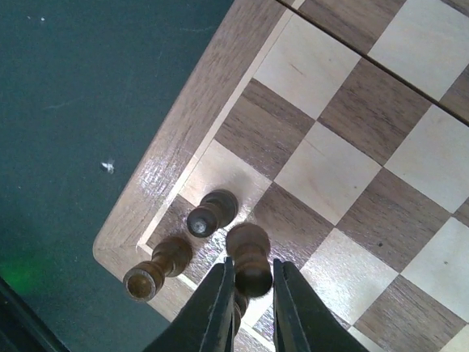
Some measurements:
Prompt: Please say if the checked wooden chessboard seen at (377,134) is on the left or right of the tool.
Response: Right

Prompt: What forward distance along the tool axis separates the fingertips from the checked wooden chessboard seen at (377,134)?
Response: 0.042 m

